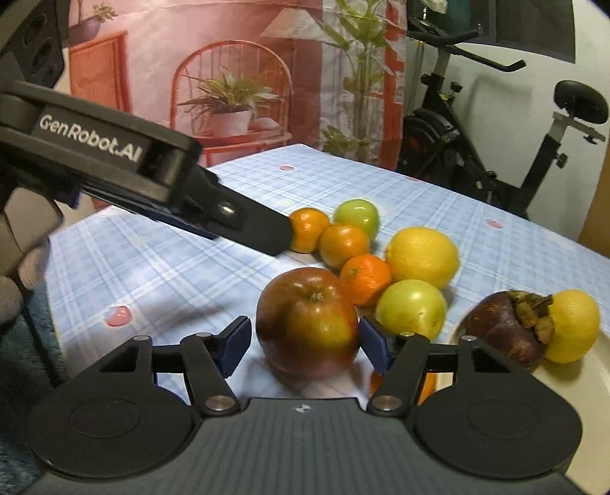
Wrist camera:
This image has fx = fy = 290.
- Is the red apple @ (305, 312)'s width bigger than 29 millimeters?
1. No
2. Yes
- 2
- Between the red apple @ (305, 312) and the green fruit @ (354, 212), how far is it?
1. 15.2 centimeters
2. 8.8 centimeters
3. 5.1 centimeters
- 1
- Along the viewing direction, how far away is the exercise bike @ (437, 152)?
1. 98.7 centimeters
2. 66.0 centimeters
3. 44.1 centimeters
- 1
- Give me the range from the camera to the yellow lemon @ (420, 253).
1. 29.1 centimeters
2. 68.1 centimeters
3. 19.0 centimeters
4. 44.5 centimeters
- 3
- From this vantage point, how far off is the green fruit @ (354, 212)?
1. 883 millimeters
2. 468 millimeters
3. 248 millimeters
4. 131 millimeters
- 3
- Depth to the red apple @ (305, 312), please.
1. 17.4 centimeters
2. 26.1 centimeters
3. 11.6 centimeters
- 3
